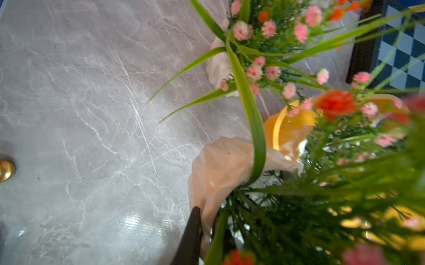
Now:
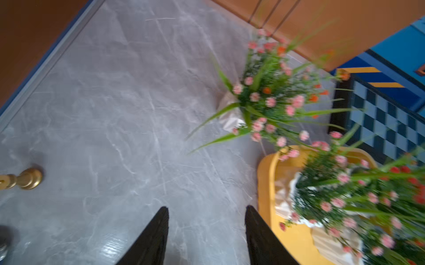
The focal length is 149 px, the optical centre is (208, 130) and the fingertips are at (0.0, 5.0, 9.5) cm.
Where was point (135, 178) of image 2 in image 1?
[119, 158]
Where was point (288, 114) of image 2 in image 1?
[298, 40]
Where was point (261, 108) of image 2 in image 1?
[257, 45]
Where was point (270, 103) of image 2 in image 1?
[268, 30]
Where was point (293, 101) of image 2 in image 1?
[305, 16]
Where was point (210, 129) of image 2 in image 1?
[200, 93]
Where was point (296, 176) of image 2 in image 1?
[306, 137]
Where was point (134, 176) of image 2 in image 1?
[118, 156]
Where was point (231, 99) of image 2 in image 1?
[218, 44]
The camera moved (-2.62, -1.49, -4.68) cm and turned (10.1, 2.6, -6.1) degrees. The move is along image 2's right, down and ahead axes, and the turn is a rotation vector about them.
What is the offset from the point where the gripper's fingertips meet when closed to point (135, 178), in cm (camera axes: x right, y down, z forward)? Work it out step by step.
In image 1: (119, 158)
Lens distortion: small
With the camera's turn undone = (119, 158) rotated by (-10.1, -2.6, 6.1) degrees = (101, 177)
Disparity in x = 101 - 135 = -34 px
Pixels from centre = 101 - 208 = -107 px
Depth = (focal length × move right - pixels from centre × move ahead) / disparity = (149 × (-2.62) - (-107) × (-4.68)) / (-34) = (-390.38 - 500.76) / (-34) = -891.14 / (-34) = 26.2 cm
Right of the camera ≈ -12.7 cm
Down from the camera ≈ 7.9 cm
Offset = (right, down, depth) - fingertips = (-12.7, 7.9, 26.2) - (0.0, 5.0, 9.5) = (-12.7, 2.9, 16.7) cm
Between the fingers? no
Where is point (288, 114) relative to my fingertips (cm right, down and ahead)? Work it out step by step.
In image 1: (298, 40)
Lens distortion: small
With the camera's turn undone = (298, 40) rotated by (-10.1, -2.6, 6.1) degrees = (289, 83)
Disparity in y = 83 - 114 = -31 px
Pixels from centre = 83 - 130 = -47 px
Depth = (focal length × move down - pixels from centre × move ahead) / disparity = (149 × (-1.49) - (-47) × (-4.68)) / (-31) = (-222.01 - 219.96) / (-31) = -441.97 / (-31) = 14.3 cm
Right of the camera = (x - centre x) × depth / focal length = (288 - 208) × 14.3 / 149 = 7.7 cm
Down from the camera = (y - centre y) × depth / focal length = (114 - 130) × 14.3 / 149 = -1.5 cm
Offset = (right, down, depth) - fingertips = (7.7, -1.5, 14.3) - (0.0, 5.0, 9.5) = (7.7, -6.5, 4.8) cm
Between the fingers? no
